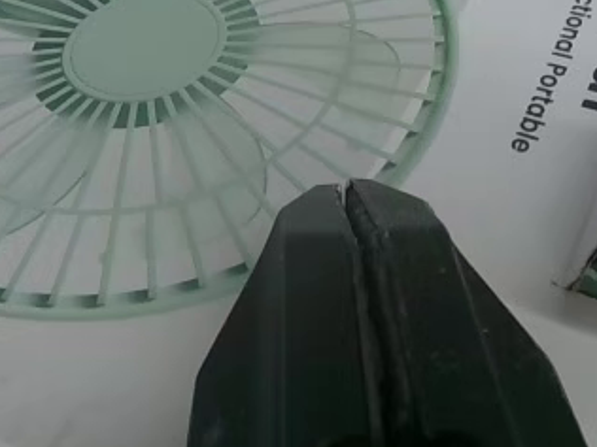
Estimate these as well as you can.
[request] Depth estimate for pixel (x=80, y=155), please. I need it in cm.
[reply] approx. 11.7 cm
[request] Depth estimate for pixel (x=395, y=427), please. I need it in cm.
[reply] approx. 6.2 cm
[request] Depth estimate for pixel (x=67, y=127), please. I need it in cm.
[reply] approx. 12.2 cm
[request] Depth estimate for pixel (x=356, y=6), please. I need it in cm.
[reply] approx. 13.2 cm
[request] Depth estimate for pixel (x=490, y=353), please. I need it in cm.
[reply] approx. 6.8 cm
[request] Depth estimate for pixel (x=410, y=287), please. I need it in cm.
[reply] approx. 7.4 cm
